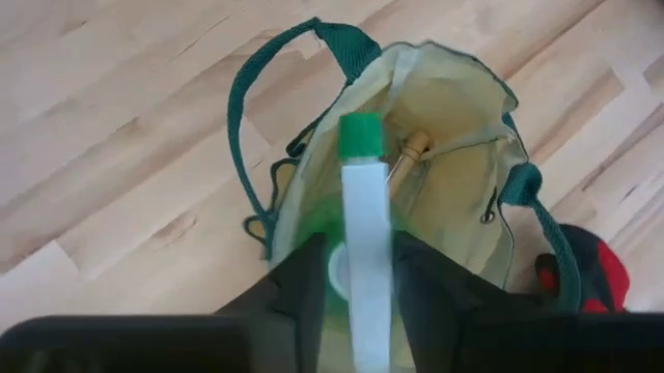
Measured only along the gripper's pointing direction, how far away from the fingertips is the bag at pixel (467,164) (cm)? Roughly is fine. 15
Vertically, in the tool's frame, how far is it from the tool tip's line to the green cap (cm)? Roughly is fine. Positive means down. -4
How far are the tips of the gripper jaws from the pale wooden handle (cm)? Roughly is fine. 21
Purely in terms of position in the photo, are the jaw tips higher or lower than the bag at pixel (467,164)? lower
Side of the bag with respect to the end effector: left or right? right
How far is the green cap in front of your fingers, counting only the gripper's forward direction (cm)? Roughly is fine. 1
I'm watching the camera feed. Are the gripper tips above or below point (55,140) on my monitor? below
